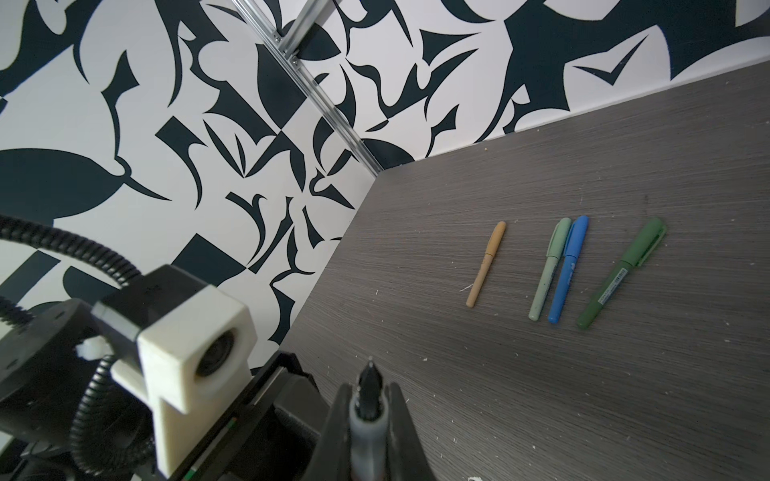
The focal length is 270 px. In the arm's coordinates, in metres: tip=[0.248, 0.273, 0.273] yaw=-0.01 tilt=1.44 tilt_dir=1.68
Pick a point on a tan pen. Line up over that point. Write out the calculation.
Tan pen: at (495, 237)
Going straight down, the gripper lands: below the picture
Offset right in the picture ≈ 0.059 m
Offset up in the picture ≈ 0.286 m
Picture right, in the arm's axes = (cos(yaw), sin(yaw)) = (cos(-0.01), sin(-0.01)) = (1.000, -0.010)
Picture up, in the arm's axes = (-sin(yaw), cos(yaw)) = (0.010, 1.000)
Move = offset right × picture right + offset up × picture up = 0.059 × (1.000, -0.010) + 0.286 × (0.010, 1.000) = (0.062, 0.285) m
Goal = tip + move = (0.248, 0.273) + (0.062, 0.285) = (0.310, 0.558) m
Distance to move = √(0.062² + 0.285²) = 0.292 m
Already lined up (within 0.02 m)? 0.292 ≥ 0.02, so no
